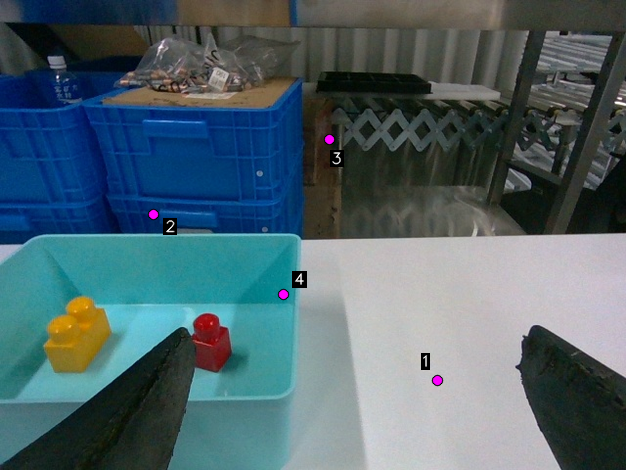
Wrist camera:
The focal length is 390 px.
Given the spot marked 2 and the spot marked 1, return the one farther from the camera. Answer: the spot marked 2
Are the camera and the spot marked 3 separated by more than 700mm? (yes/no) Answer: yes
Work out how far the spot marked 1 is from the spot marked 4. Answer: 206mm
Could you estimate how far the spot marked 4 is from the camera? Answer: 498mm
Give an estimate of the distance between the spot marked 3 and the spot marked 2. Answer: 698mm
